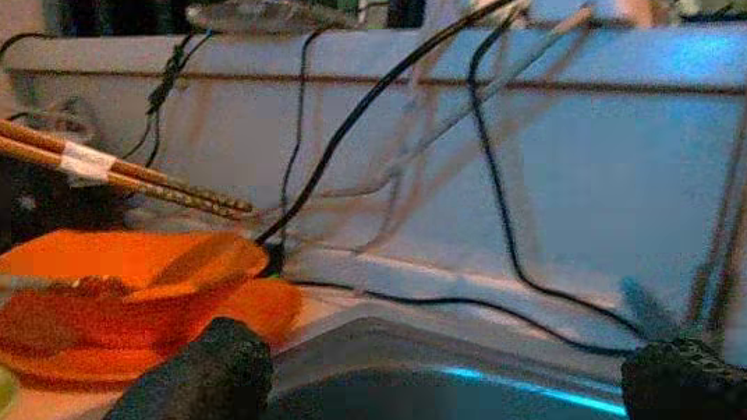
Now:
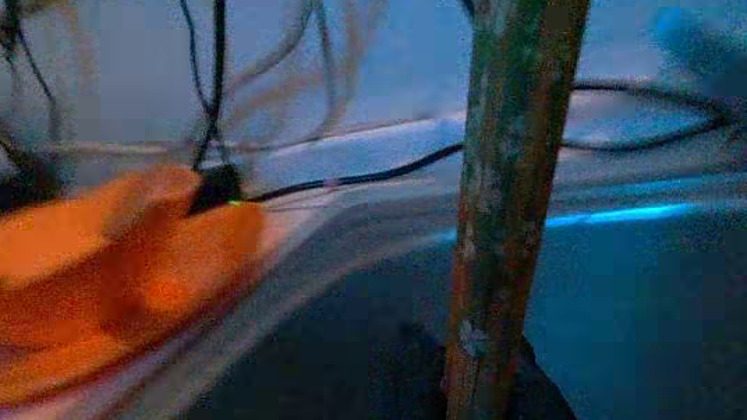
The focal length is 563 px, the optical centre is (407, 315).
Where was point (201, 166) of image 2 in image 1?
[262, 242]
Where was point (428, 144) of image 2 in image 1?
[442, 288]
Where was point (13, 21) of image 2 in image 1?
[156, 81]
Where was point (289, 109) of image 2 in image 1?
[346, 224]
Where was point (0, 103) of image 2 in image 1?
[110, 128]
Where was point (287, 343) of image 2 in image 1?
[294, 408]
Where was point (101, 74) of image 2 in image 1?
[207, 142]
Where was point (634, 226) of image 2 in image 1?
[573, 409]
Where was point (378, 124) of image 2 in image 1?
[410, 260]
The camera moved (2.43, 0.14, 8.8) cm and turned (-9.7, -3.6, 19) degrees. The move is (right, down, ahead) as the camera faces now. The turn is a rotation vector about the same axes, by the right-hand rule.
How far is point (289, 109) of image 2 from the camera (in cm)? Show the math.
In image 1: (346, 224)
Lens distortion: small
Without the rotation = (346, 224) rotated by (9.7, 3.6, -19) degrees = (336, 145)
Disparity in x = 336 - 289 = 47 px
Pixels from centre = 336 - 407 = -71 px
Depth = (focal length * move right - pixels from centre * move ahead) / disparity = (563 * 2.43 - (-71) * 8.8) / 47 = (1368.09 - (-624.8)) / 47 = 1992.89 / 47 = 42.4 cm
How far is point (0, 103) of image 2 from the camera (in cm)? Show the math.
In image 1: (110, 128)
Lens distortion: small
Without the rotation = (110, 128) rotated by (9.7, 3.6, -19) degrees = (77, 133)
Disparity in x = 77 - 0 = 77 px
Pixels from centre = 77 - 407 = -330 px
Depth = (focal length * move right - pixels from centre * move ahead) / disparity = (563 * 2.43 - (-330) * 8.8) / 77 = (1368.09 - (-2904)) / 77 = 4272.09 / 77 = 55.5 cm
